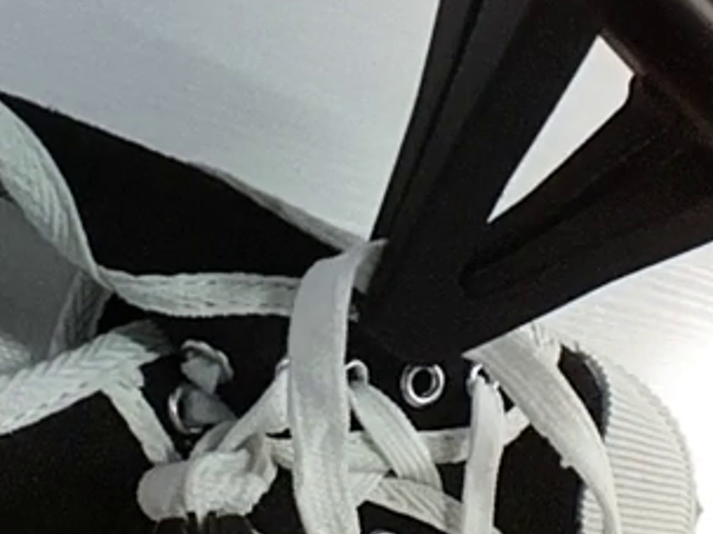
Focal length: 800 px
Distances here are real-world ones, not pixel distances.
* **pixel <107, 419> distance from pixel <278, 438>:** 24 mm
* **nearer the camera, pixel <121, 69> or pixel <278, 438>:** Pixel <278, 438>
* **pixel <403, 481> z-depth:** 137 mm
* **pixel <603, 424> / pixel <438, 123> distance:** 95 mm
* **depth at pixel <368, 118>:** 227 mm
